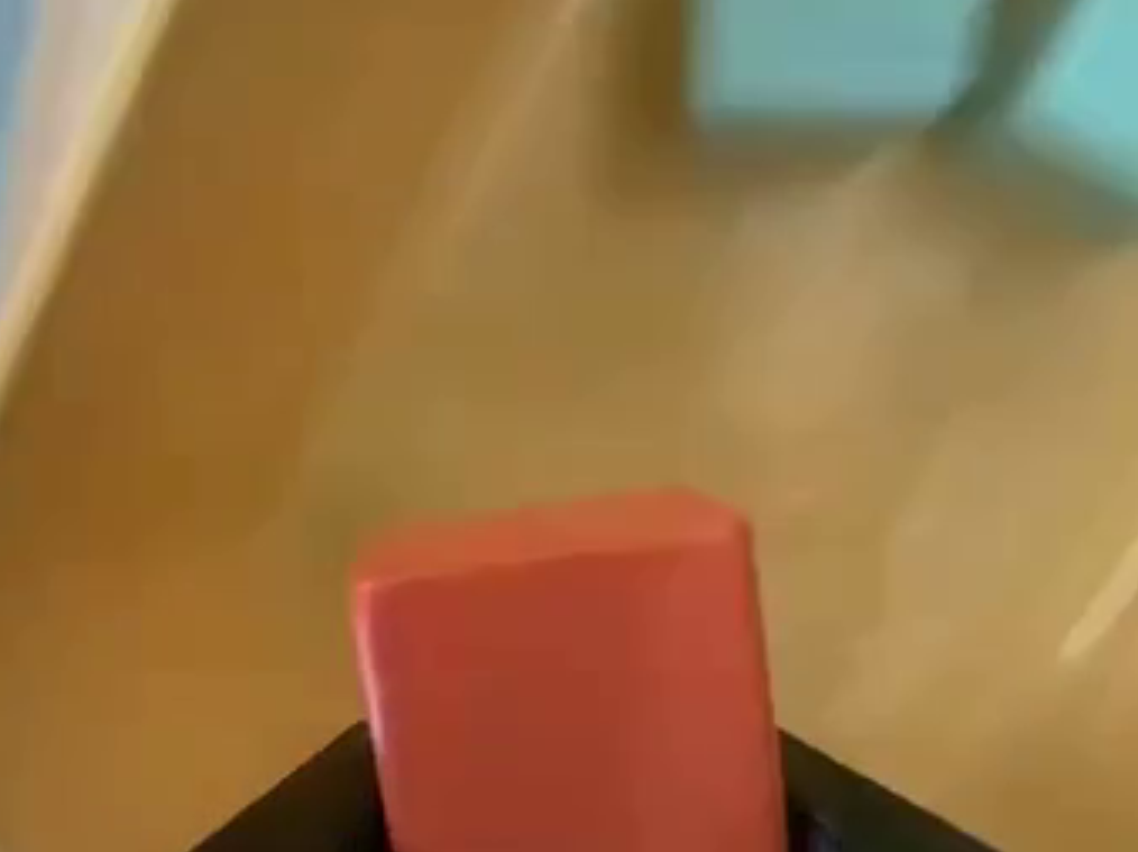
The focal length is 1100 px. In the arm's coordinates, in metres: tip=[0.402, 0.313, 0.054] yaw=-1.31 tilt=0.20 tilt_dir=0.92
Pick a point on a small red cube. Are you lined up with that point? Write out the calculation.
Small red cube: pixel (574, 718)
Spot straight below the gripper: (572, 775)
Error right in the image ≈ 0.001 m
Error up in the image ≈ 0.015 m
Image right, in the arm's axes = (cos(yaw), sin(yaw)) = (cos(-1.31), sin(-1.31)) = (0.258, -0.966)
Image up, in the arm's axes = (-sin(yaw), cos(yaw)) = (0.966, 0.258)
Move = error right · image right + error up · image up = 0.001 · (0.258, -0.966) + 0.015 · (0.966, 0.258) = (0.015, 0.003) m
Goal = tip + move = (0.402, 0.313) + (0.015, 0.003) = (0.417, 0.316) m
Length of the move = √(0.015² + 0.003²) = 0.015 m
Lined up (within 0.02 m)? 0.015 < 0.02, so yes
